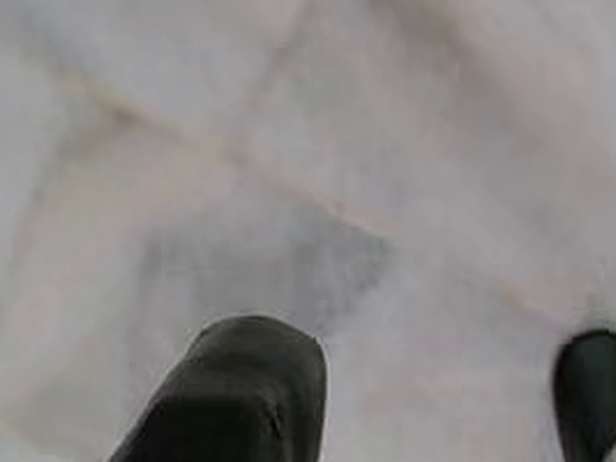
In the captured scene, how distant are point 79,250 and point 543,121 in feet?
1.098

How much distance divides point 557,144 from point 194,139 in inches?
9.80

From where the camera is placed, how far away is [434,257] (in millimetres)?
637

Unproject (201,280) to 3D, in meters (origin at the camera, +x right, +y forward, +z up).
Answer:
(-0.070, 0.676, -0.036)

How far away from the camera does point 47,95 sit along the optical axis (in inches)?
27.84

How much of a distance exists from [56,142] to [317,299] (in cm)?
21.5

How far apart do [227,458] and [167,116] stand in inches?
24.77

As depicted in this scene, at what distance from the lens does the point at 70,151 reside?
702mm

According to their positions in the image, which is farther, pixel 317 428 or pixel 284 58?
pixel 284 58

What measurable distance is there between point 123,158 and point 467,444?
0.310 m

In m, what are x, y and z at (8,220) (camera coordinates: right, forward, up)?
(-0.206, 0.712, 0.005)

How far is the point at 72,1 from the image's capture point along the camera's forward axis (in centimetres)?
70.5

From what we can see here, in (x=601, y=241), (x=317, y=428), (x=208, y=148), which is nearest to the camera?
(x=317, y=428)

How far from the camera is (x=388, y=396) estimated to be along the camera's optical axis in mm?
641

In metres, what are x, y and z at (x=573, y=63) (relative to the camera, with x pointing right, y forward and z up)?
(0.178, 0.621, 0.112)

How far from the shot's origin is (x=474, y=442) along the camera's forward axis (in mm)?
626

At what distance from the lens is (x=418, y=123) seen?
644 millimetres

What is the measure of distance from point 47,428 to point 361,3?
37.0 cm

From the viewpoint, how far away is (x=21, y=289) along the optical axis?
70.7cm

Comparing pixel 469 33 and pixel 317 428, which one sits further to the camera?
pixel 469 33

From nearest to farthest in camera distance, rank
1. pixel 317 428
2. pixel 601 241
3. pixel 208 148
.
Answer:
pixel 317 428 < pixel 601 241 < pixel 208 148

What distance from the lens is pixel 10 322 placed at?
70.8cm
